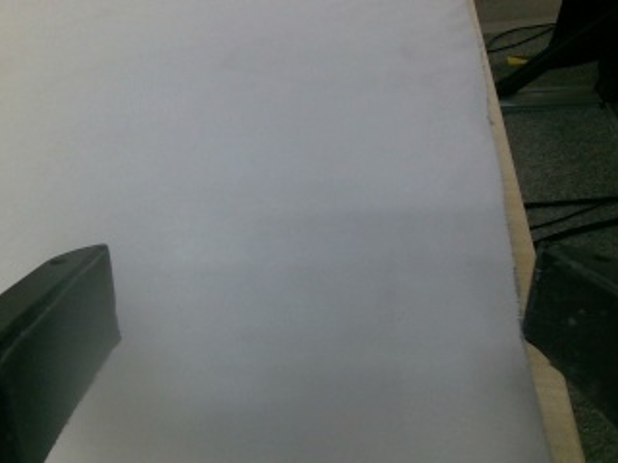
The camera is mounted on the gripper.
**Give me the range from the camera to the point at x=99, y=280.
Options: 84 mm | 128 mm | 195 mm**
84 mm

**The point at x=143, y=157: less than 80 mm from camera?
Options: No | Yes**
No

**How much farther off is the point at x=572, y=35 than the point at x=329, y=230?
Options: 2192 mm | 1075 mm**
1075 mm

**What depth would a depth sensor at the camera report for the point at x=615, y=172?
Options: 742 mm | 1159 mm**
1159 mm

